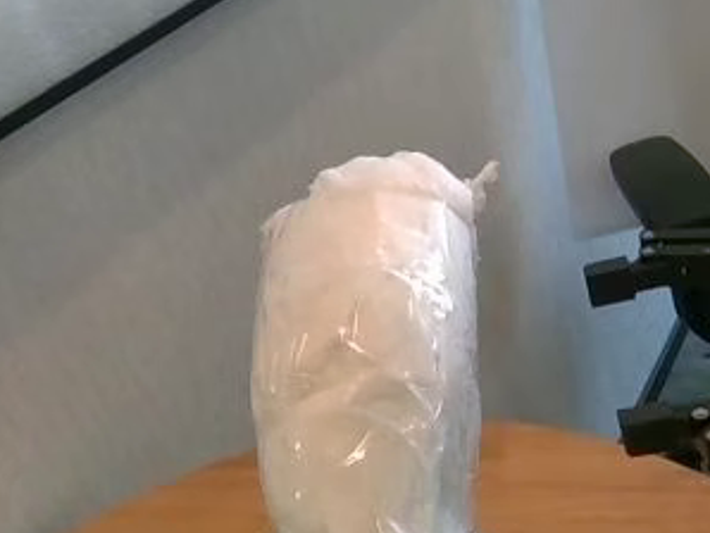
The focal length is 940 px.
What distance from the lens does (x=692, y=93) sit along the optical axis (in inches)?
45.86

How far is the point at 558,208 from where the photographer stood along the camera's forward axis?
1.338 metres

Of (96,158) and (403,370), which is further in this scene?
(96,158)

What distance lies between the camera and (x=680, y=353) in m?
1.728

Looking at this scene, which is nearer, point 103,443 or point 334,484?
point 334,484

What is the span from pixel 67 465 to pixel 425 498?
0.544 meters

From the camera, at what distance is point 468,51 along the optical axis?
3.614 feet

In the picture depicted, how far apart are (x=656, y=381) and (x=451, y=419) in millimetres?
1594

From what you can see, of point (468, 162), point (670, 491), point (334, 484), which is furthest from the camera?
point (468, 162)

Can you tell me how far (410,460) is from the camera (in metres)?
0.157

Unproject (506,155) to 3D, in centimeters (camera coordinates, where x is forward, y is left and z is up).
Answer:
(119.2, -18.9, 13.8)

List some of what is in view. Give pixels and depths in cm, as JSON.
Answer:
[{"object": "sandbag", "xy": [365, 415], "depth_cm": 16.0}]

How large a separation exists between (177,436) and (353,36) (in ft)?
1.377

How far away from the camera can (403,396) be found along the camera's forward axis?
161 mm

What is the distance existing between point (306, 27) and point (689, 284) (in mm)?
545

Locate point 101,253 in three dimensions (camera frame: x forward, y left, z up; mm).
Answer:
(665, 182, 9)

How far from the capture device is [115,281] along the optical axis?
26.63 inches

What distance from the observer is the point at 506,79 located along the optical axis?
46.56 inches
